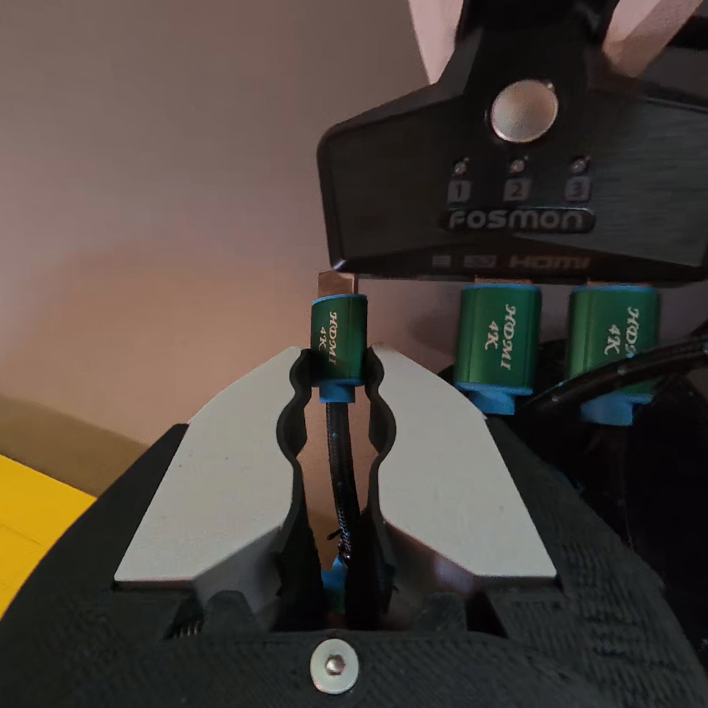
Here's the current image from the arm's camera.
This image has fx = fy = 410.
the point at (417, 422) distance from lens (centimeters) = 9.3
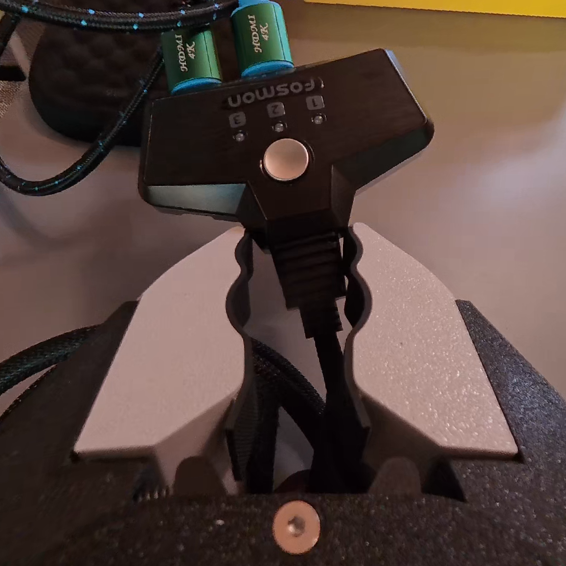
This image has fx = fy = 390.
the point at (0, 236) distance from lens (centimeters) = 19.3
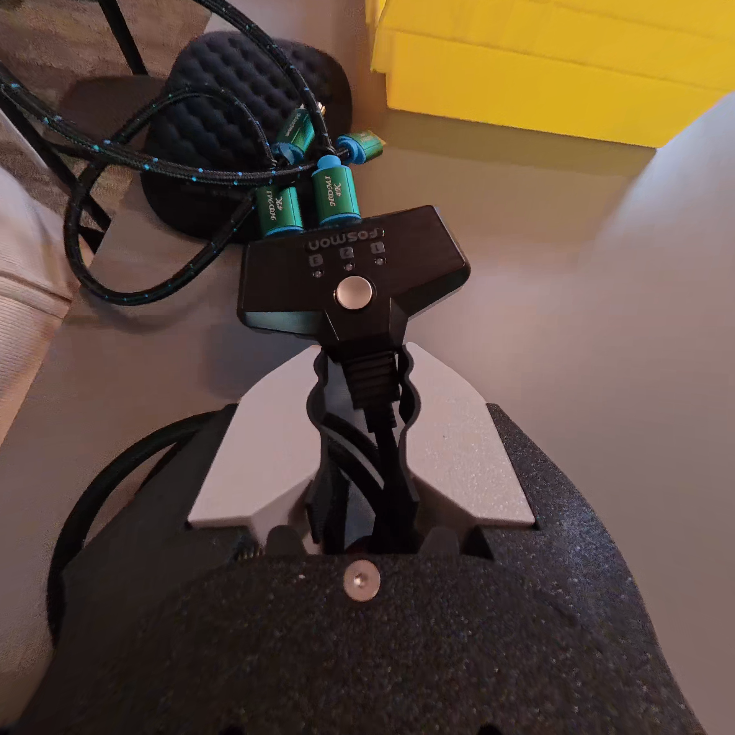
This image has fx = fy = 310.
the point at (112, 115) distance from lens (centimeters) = 26.5
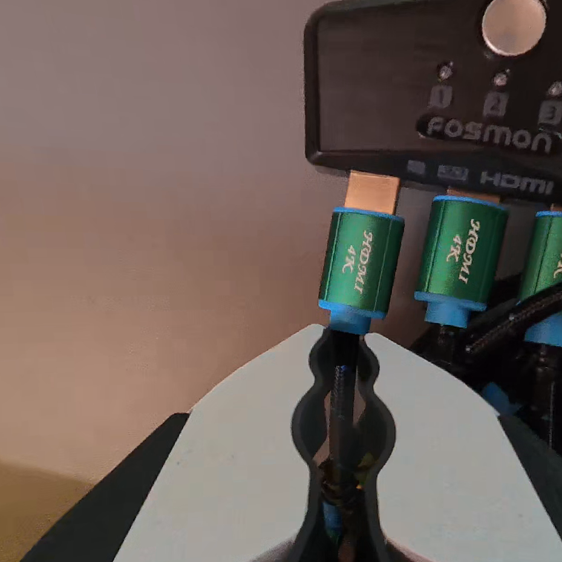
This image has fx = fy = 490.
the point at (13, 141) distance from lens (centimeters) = 20.1
